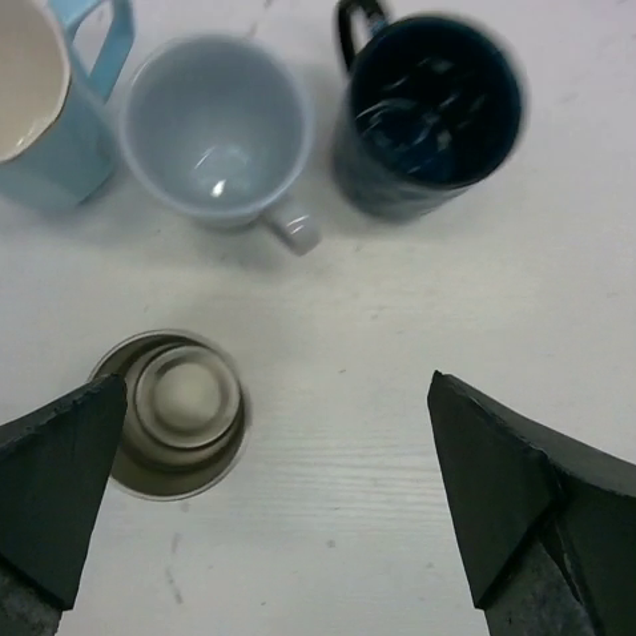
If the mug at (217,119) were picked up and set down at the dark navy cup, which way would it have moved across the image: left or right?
right
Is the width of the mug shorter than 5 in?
yes
